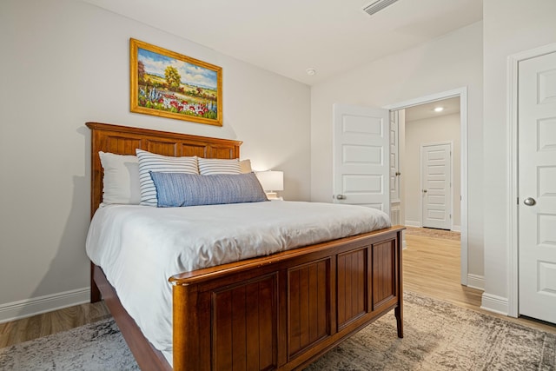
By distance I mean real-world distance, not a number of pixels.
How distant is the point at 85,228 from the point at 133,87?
56.1 inches

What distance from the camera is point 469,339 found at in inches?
70.9

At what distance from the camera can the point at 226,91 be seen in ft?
11.3

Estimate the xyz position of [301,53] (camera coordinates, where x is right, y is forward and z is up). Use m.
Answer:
(0.29, 3.46, 1.68)

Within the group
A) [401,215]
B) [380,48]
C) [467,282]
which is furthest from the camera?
[401,215]

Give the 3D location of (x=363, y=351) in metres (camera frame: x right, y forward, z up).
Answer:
(0.53, 1.67, -1.02)

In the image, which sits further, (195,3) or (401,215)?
(401,215)

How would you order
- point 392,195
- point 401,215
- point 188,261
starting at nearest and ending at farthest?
point 188,261
point 392,195
point 401,215

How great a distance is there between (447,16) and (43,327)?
4435 mm

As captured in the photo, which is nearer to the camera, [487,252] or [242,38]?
[487,252]

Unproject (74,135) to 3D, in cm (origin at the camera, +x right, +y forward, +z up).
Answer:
(-179, 238, 43)

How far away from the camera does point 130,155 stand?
244 centimetres

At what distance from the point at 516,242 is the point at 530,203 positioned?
32cm

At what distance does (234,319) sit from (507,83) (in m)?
2.66

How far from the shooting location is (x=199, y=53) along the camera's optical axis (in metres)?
3.21

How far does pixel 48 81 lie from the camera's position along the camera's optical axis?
2273 mm

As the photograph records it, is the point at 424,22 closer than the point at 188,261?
No

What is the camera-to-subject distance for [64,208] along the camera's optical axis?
2334 millimetres

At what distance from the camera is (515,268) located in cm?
213

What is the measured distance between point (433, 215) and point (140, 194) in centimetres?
648

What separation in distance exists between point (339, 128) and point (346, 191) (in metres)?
0.81

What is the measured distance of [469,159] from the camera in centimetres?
287

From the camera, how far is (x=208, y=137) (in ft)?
10.3
